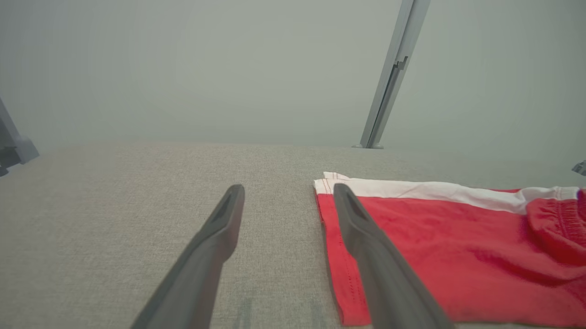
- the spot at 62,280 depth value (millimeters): 157
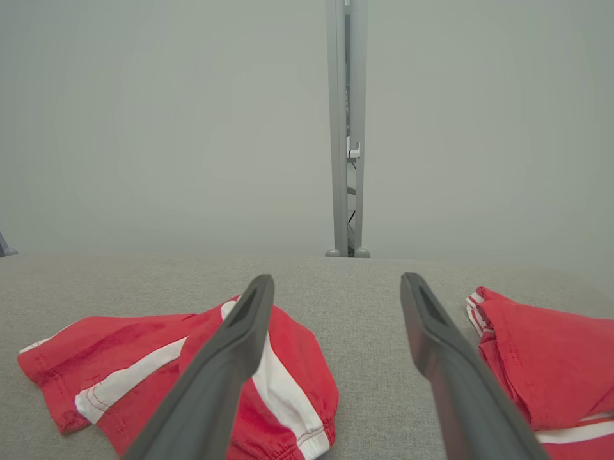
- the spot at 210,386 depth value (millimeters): 64
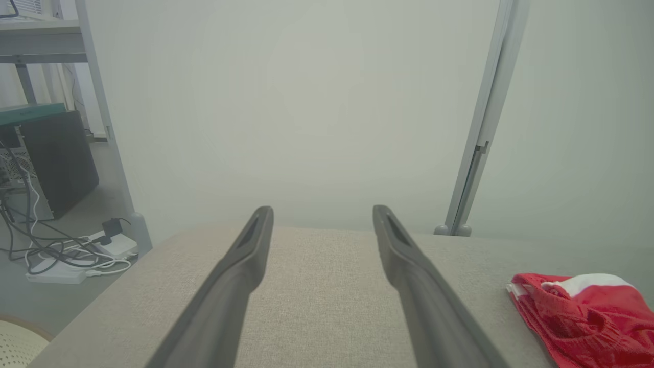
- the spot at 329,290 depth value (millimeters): 330
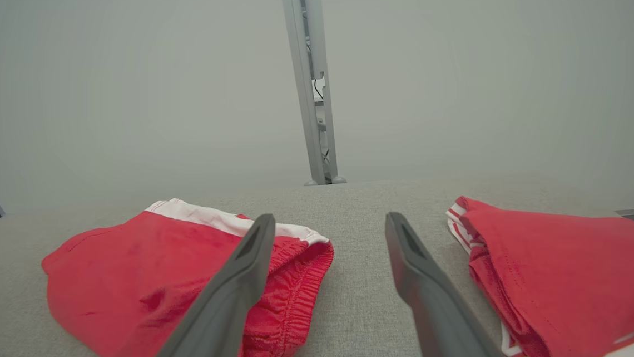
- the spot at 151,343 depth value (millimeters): 170
